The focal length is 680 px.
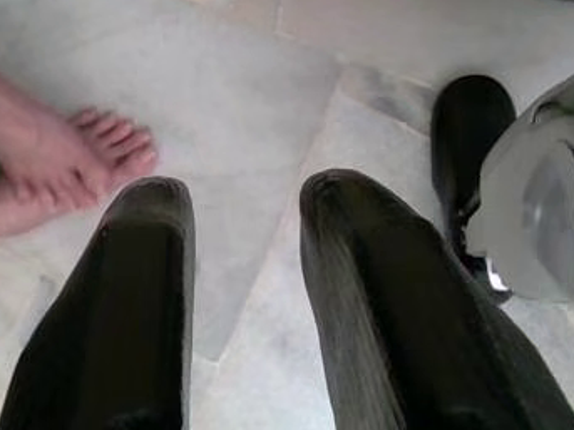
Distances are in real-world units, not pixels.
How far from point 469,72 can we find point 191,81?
26.3 cm

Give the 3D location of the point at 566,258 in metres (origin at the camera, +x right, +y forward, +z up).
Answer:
(0.113, 0.297, -0.017)

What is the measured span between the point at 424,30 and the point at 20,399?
62.7 cm

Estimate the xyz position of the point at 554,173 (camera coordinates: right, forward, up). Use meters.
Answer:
(0.112, 0.303, 0.019)

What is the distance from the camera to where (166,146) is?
678mm

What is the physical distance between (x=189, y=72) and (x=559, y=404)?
63.6cm

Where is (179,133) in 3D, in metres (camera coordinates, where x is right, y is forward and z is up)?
(-0.108, 0.675, 0.083)

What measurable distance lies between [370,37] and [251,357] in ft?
1.073

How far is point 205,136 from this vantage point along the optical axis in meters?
0.672

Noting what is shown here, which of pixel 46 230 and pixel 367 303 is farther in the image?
pixel 46 230

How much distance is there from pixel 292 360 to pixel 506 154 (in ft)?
1.200

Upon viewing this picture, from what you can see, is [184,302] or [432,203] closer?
[184,302]

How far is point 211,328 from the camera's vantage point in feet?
2.229

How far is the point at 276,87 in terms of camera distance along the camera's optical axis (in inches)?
25.98

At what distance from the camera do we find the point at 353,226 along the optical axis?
3.17 inches

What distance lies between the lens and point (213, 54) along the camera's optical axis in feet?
2.187

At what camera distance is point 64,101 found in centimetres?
69.1

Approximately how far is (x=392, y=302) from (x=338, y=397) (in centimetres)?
2.5

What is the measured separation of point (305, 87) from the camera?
656mm

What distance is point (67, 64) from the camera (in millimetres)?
689

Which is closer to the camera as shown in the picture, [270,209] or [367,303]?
[367,303]
